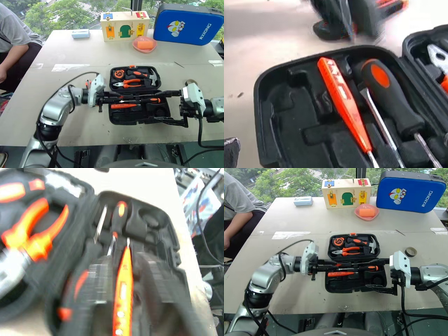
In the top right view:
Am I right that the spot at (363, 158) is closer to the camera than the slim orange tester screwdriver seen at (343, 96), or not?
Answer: yep
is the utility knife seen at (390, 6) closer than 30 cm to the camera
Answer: nope
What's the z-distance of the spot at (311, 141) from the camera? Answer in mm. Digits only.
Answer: 221
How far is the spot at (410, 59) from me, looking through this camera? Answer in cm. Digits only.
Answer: 26.4
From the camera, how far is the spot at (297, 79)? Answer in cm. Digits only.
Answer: 26.6
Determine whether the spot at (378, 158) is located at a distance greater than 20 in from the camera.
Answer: nope
